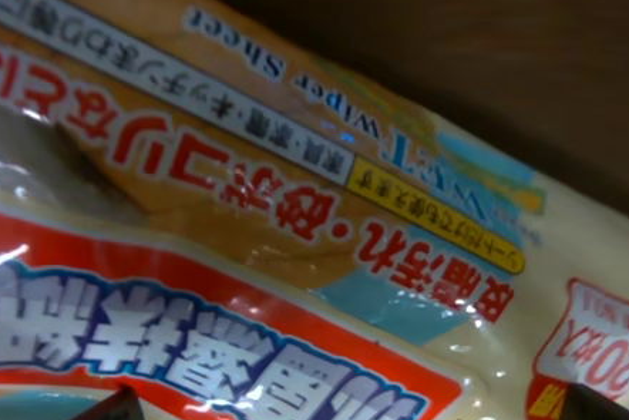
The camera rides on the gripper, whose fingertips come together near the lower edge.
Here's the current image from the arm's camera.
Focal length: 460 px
**Question:** does the packet fall within 1.2 cm of gripper tips
Return a boolean.
**Answer:** false

